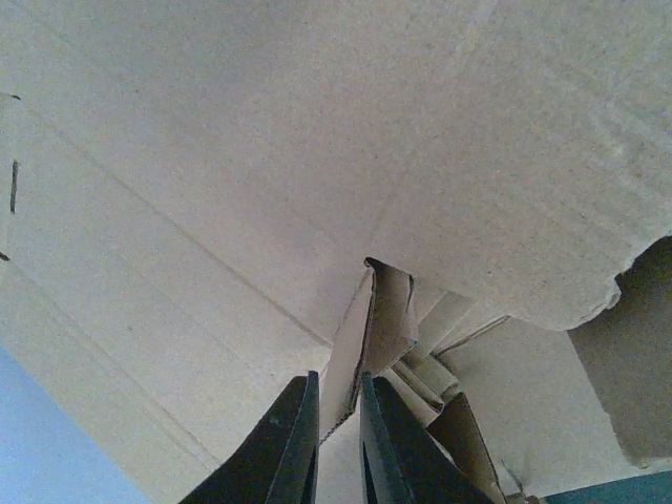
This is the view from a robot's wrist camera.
Looking through the camera, point (499,44) is about 7 centimetres away.
Comparing how far point (650,402) and point (263,253) are from the camera, the nearer is point (650,402).
Between point (41,301) and point (272,442), the one that comes first in depth is point (272,442).
Point (291,201) has a depth from the camera of 12 centimetres.
The camera's distance to point (347,319) comes out to 13 centimetres.
The direct distance between point (347,319) and point (499,44) works out to 8 centimetres.
